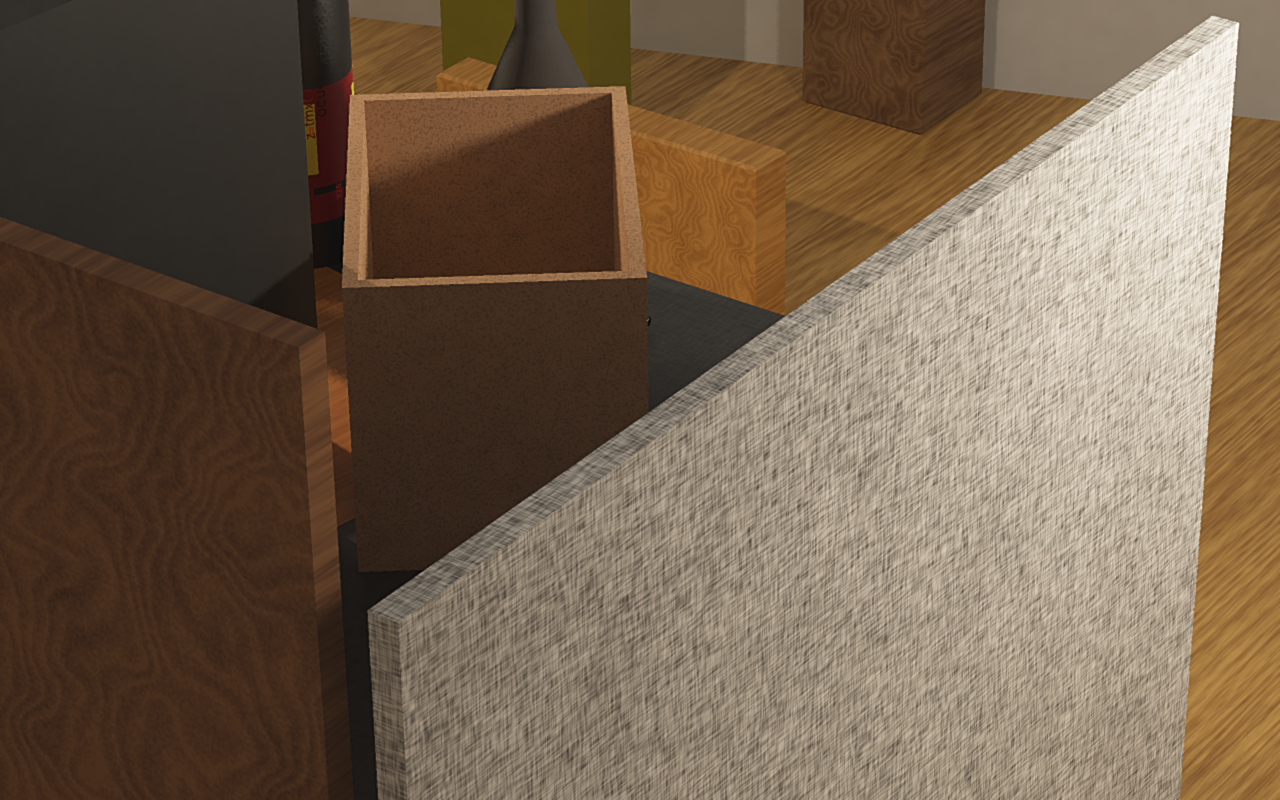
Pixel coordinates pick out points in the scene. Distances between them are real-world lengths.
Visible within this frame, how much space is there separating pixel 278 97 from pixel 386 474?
0.889 feet

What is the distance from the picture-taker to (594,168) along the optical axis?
8.791 ft

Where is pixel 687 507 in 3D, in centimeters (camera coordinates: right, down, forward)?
(2.7, 6.0, 204.9)

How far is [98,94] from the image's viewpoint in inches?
88.26

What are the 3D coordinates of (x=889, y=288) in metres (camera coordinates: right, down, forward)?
(0.148, -0.066, 2.173)

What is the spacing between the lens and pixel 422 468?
2.462 metres

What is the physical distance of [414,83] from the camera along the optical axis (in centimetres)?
502.7

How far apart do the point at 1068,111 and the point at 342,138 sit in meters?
2.232

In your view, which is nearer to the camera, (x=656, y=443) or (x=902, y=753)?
(x=656, y=443)

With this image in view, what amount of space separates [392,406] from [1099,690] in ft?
1.837

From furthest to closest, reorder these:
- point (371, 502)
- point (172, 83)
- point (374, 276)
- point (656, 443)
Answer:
1. point (374, 276)
2. point (371, 502)
3. point (172, 83)
4. point (656, 443)

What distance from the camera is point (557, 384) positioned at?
2435mm

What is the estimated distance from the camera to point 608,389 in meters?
2.439

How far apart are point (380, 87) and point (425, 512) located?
8.519 feet

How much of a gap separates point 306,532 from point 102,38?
498 mm

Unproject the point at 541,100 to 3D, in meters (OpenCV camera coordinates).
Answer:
(-0.071, -0.217, 2.650)

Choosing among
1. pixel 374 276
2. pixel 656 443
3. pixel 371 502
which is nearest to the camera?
pixel 656 443

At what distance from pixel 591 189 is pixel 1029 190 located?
488 mm

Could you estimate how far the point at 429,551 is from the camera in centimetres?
249.5

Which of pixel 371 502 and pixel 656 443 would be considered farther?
pixel 371 502

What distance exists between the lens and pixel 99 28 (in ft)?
7.299

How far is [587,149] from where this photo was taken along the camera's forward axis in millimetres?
2672
